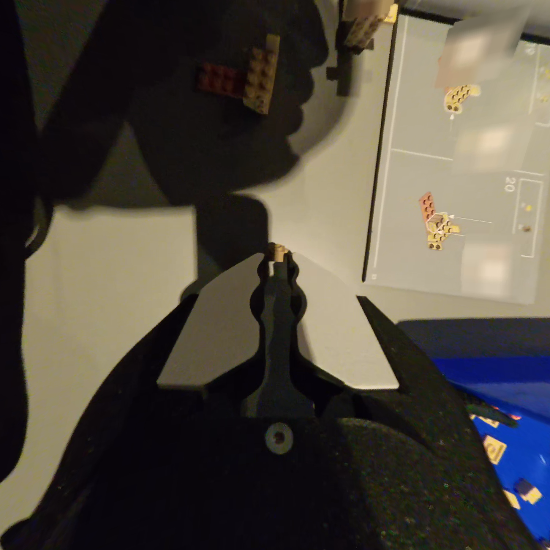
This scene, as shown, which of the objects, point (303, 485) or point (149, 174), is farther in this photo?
point (149, 174)

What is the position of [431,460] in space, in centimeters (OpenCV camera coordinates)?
(3.1, 3.6, 4.7)

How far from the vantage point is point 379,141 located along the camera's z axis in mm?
166

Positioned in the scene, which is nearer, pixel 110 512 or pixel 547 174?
pixel 110 512

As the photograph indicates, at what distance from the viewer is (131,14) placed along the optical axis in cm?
15.3

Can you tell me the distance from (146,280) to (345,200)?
0.472 ft

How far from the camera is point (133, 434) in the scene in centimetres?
5.4

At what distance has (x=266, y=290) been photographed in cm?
16.2

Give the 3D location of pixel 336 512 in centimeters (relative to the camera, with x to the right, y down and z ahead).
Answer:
(1.0, 4.0, 4.1)

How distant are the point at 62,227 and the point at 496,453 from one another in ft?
1.089

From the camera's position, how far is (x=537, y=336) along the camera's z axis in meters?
0.175

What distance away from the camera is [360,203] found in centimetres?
16.5

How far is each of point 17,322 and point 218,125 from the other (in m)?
0.179

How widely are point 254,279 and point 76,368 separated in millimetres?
141

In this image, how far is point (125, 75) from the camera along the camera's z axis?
0.505 ft

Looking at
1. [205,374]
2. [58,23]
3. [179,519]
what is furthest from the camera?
[58,23]

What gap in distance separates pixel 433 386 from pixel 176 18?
0.242 metres

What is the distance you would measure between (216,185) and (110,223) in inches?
2.84

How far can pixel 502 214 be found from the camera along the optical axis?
0.551 feet

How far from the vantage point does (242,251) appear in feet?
0.528

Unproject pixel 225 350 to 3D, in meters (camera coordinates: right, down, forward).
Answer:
(-0.015, 0.023, 0.073)

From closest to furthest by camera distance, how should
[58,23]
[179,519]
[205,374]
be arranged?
[179,519], [205,374], [58,23]

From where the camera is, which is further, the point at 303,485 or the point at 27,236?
the point at 27,236
